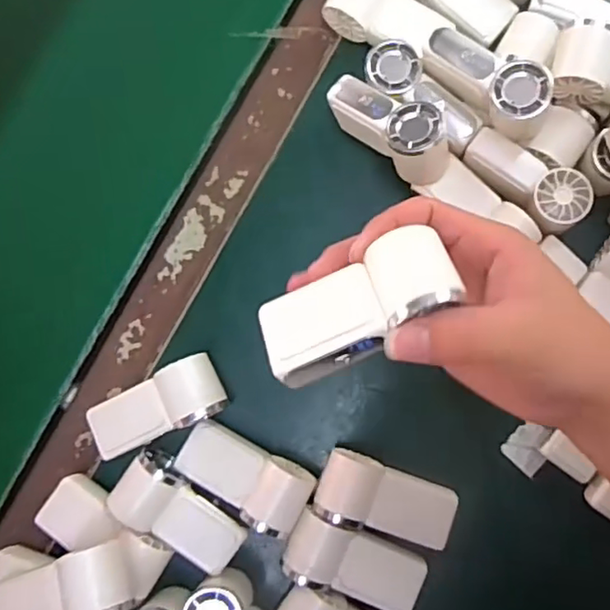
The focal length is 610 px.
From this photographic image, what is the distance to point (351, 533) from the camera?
0.409 meters

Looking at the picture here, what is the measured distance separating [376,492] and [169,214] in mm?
262

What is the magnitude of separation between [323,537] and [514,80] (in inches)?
12.83

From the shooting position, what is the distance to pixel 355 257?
0.286 meters

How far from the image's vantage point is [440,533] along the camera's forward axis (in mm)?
409

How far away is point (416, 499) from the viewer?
41.3cm

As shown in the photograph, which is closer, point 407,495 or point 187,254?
point 407,495

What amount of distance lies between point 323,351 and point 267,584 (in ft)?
0.802

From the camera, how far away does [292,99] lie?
0.470m

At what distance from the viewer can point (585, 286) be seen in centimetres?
41.1

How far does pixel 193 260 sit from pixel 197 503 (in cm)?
17.4

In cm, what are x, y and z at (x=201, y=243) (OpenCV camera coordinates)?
(-7.6, -4.7, 47.1)

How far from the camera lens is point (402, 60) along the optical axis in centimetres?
41.8

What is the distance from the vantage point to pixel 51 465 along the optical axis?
471mm

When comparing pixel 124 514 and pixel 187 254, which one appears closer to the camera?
pixel 124 514

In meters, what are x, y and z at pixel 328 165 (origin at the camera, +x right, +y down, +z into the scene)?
(0.020, -0.107, 0.466)

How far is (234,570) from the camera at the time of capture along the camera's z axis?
443 millimetres

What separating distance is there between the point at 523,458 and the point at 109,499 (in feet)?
0.949

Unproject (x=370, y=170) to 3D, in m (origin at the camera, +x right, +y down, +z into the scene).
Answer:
(0.052, -0.102, 0.461)

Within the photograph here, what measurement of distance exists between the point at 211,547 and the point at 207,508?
0.026 m
